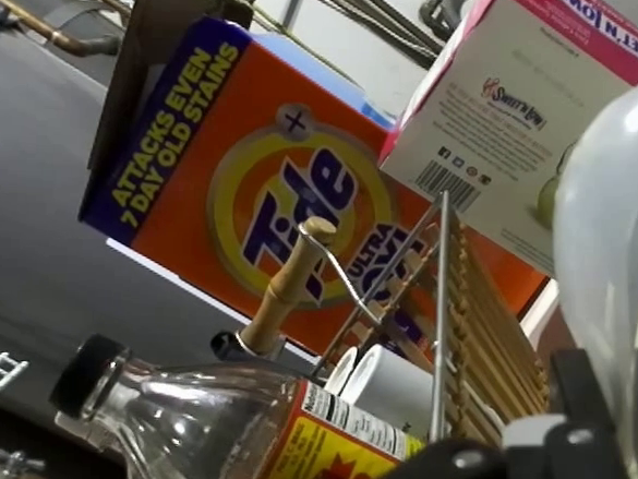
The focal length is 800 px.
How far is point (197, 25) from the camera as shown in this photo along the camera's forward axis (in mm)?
510

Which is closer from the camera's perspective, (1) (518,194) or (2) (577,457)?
(2) (577,457)

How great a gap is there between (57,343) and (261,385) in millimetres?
923

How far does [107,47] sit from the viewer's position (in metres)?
1.45

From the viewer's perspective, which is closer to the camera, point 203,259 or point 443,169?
point 443,169

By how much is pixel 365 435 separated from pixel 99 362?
0.09 m

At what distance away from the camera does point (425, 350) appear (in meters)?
0.44

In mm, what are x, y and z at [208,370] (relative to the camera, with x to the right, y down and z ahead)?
(-39, 48, 303)

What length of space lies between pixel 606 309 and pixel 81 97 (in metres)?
1.13

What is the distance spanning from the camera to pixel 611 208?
0.15 m

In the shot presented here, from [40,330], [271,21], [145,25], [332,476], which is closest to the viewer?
[332,476]

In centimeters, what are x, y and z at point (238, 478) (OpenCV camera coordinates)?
(-2.7, 8.1, 27.5)

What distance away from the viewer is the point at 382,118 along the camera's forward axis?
54.3 centimetres

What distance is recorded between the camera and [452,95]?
39.8 cm

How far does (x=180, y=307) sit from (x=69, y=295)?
13.8 cm

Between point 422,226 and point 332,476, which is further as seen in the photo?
point 422,226

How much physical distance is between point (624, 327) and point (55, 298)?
1061 millimetres

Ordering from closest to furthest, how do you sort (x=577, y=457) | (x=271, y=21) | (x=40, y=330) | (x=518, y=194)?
(x=577, y=457)
(x=518, y=194)
(x=40, y=330)
(x=271, y=21)

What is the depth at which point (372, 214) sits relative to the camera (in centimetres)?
52.9

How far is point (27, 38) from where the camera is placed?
122.3cm

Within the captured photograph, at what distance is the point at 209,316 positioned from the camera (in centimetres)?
114.7

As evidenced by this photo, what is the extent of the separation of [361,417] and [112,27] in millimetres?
1556

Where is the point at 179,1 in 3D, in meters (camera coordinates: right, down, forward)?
(-0.080, -0.142, 0.518)
